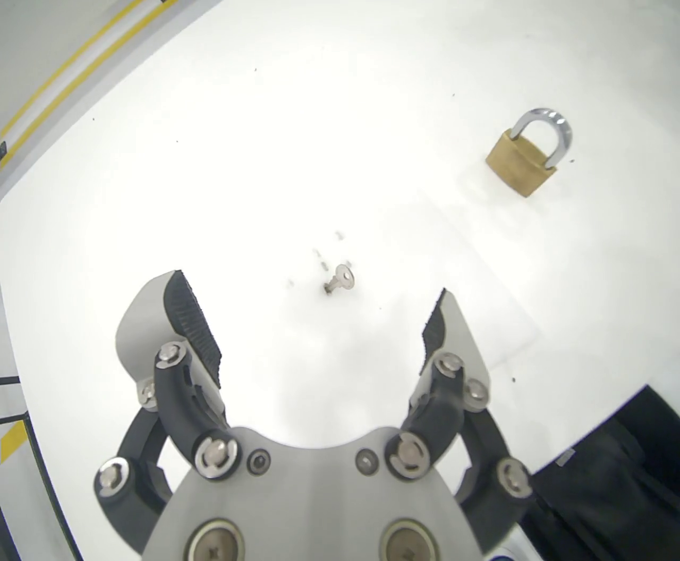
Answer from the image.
If we moved the brass padlock instead of the camera, which way sideways would it need to go to be horizontally centred in the photo?

left

which way does the brass padlock need to move to get to the small silver key? left or right?

left

vertically in the picture, does the small silver key go down or up to reach the brass padlock?

up

The brass padlock narrower than 9 cm?

yes

